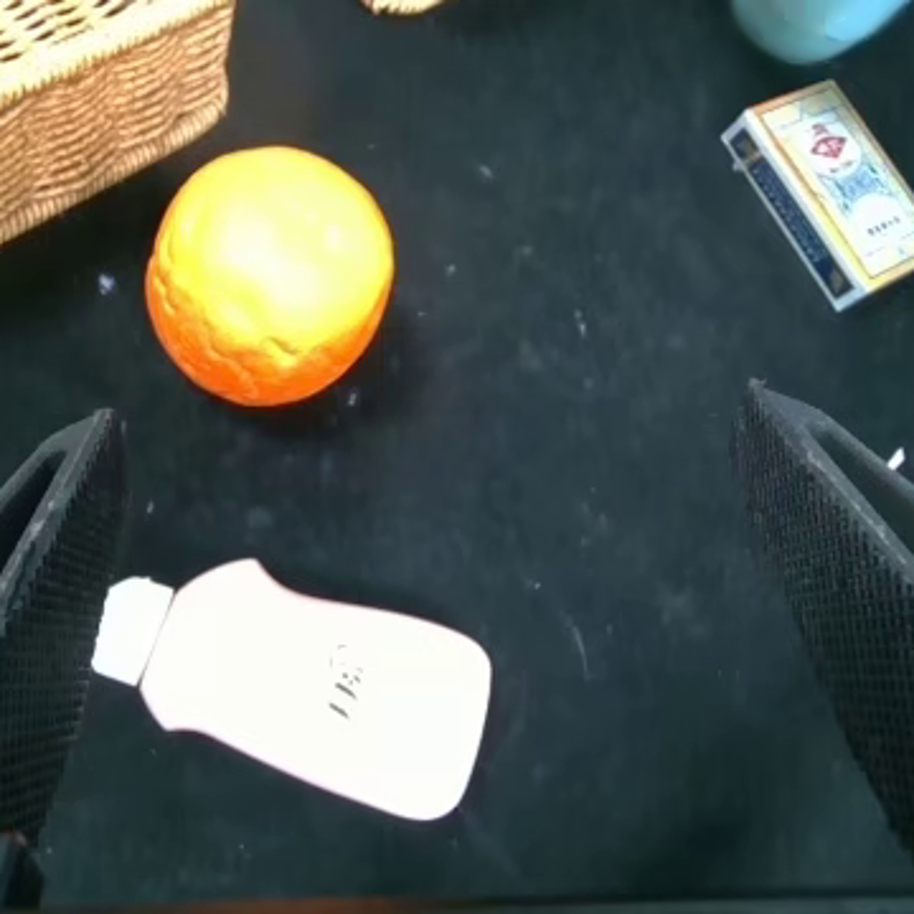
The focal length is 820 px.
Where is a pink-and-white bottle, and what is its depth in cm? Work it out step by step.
Location: (303, 686)
Edge pixels: (262, 762), (320, 599)
Size in pixels = sqrt((320 - 262)^2 + (762 - 599)^2) = 173 px
Physical size ≈ 4.6 cm
Depth = focal length * physical size / size in pixels = 820 * 4.6 / 173 = 21.8 cm
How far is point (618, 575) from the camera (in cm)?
29.1
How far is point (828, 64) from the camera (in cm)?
41.2
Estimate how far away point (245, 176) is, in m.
0.224
